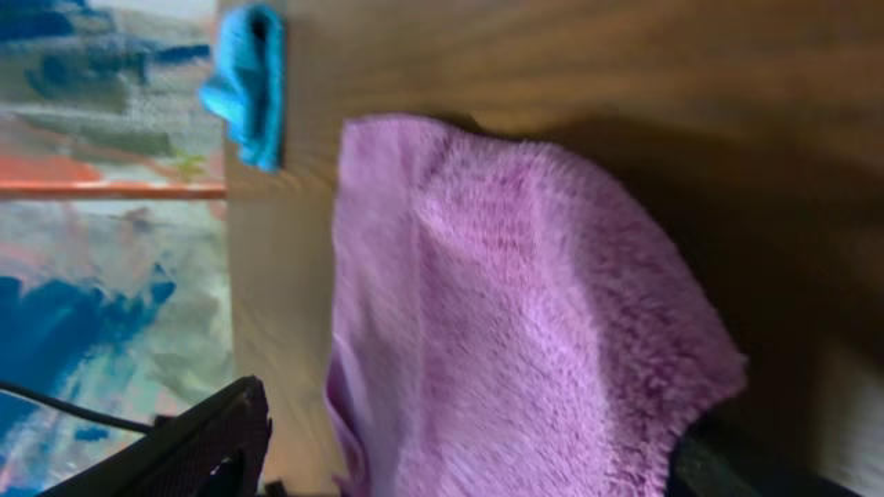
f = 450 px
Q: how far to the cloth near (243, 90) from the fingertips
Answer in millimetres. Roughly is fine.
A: ~433 mm
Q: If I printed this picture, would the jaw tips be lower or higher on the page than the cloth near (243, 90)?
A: lower
